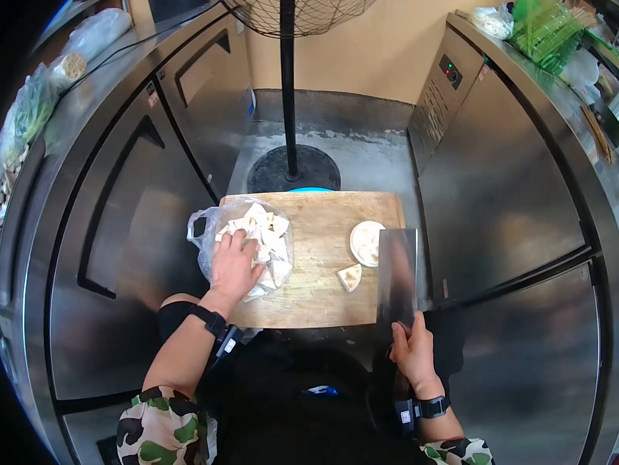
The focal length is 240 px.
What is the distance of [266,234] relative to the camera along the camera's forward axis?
54.2 cm

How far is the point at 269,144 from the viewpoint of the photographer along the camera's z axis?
117.6cm

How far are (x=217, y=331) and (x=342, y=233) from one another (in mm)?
364

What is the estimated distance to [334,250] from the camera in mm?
560

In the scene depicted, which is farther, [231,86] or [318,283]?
[231,86]

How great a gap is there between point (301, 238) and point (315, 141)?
772 millimetres

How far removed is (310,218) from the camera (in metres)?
0.592

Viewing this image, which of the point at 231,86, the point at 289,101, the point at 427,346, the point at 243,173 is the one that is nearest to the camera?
the point at 427,346

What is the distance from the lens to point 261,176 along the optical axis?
1.049m

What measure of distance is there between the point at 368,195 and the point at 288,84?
1.332ft

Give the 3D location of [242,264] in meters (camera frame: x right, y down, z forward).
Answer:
(-0.120, 0.055, 0.412)

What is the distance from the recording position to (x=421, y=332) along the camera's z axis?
31.8cm

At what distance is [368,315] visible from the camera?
49.9 centimetres

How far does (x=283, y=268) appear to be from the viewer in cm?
52.0

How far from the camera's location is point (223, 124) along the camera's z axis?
2.428 feet

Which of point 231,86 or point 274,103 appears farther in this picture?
point 274,103

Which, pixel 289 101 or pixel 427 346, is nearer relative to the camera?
pixel 427 346

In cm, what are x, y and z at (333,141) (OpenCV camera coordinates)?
(11.5, -47.4, 118.1)

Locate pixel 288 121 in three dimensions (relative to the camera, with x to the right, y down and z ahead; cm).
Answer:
(-7.8, -36.9, 73.5)

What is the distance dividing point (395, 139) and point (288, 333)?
1.136 meters

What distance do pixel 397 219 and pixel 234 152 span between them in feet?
2.169

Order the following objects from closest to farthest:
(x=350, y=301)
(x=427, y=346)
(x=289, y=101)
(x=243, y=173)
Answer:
(x=427, y=346) < (x=350, y=301) < (x=289, y=101) < (x=243, y=173)

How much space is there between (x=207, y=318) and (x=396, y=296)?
1.130ft
